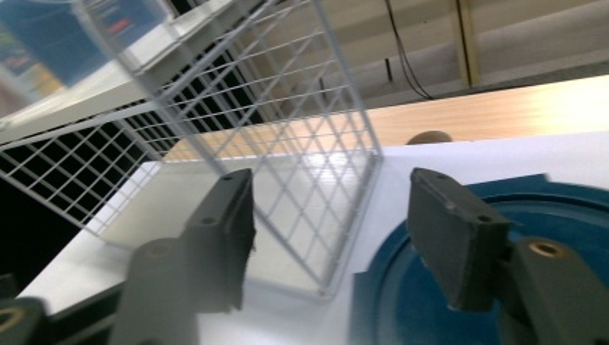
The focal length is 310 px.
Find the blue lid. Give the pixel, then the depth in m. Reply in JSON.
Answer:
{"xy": [568, 216], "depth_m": 0.142}

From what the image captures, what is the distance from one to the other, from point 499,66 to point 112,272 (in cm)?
167.5

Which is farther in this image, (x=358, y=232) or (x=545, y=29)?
(x=545, y=29)

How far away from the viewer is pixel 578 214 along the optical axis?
0.463ft

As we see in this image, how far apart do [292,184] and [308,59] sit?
141.5 cm

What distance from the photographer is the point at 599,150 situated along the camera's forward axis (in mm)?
225

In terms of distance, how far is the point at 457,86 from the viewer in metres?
1.47

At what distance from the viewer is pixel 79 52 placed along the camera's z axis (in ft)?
0.65

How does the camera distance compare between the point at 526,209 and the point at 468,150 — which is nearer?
the point at 526,209

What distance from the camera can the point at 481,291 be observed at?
0.225 ft

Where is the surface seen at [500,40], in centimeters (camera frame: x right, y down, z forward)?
(99.1, -66.0, 156.2)

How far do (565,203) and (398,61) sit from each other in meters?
1.89

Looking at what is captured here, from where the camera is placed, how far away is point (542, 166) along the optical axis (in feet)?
0.78

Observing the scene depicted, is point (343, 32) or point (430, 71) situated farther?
point (430, 71)

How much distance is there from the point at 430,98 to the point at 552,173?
1.35 meters

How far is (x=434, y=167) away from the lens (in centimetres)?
28.4

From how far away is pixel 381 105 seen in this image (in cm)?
164.9

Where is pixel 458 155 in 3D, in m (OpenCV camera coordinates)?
(0.140, -0.014, 0.280)
